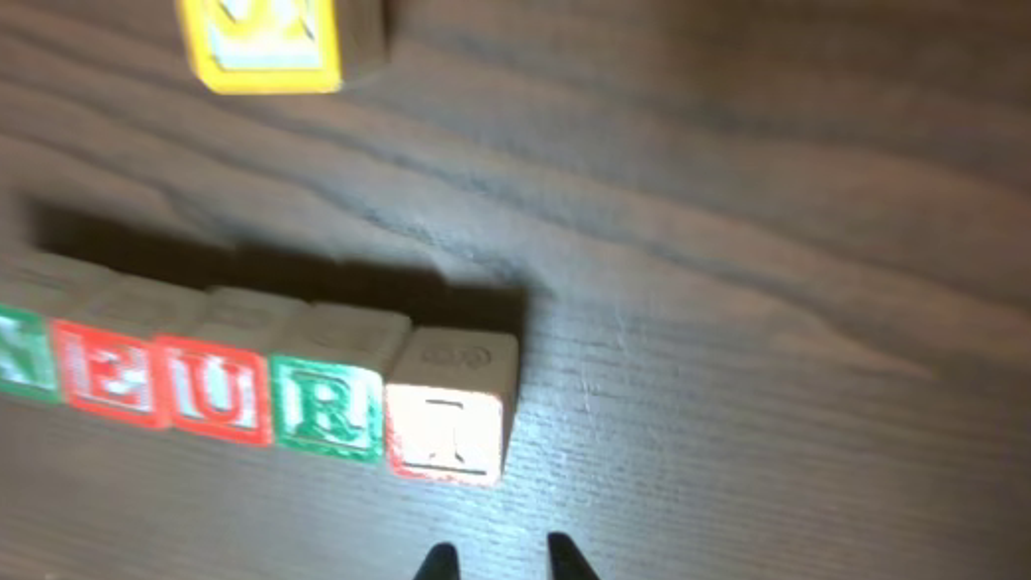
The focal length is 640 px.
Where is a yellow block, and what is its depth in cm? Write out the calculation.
Location: (272, 46)
Edges: (188, 46), (382, 46)
Size in the image = 382 - 188 = 194 px
Real size ~ 4.0 cm
Depth = focal length * real size / size in the image = 640 * 4.0 / 194 = 13.2 cm
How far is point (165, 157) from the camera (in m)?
0.17
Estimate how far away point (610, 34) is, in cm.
13.9
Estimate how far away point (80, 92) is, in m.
0.17
